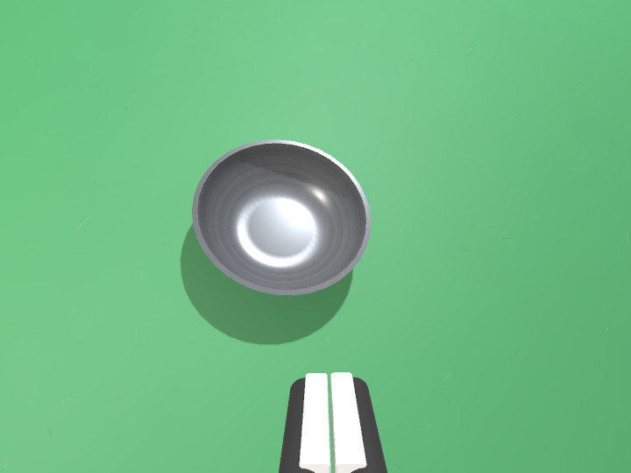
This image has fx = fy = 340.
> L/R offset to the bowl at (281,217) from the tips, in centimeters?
2.9 centimeters to the left
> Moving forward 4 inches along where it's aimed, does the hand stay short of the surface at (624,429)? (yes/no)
no
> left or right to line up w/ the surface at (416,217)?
right
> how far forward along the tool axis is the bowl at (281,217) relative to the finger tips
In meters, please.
0.118 meters
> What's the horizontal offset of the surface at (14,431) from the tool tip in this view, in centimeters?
14.3 centimeters to the left
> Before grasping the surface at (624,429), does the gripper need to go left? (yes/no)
no
